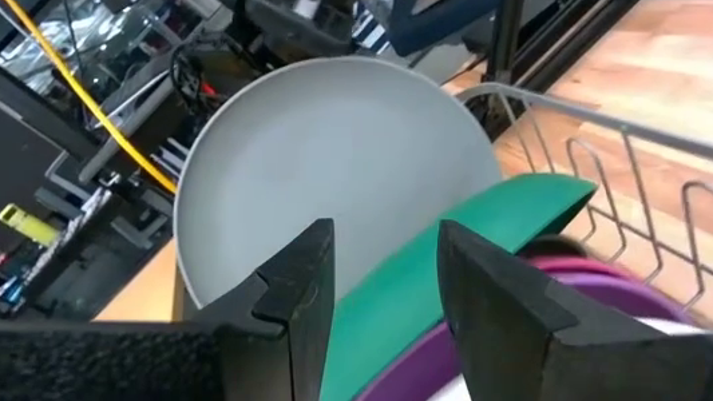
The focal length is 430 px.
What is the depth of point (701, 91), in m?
0.369
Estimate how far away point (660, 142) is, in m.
0.211
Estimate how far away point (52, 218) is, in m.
1.896
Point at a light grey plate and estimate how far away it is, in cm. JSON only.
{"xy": [340, 142], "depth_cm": 34.9}
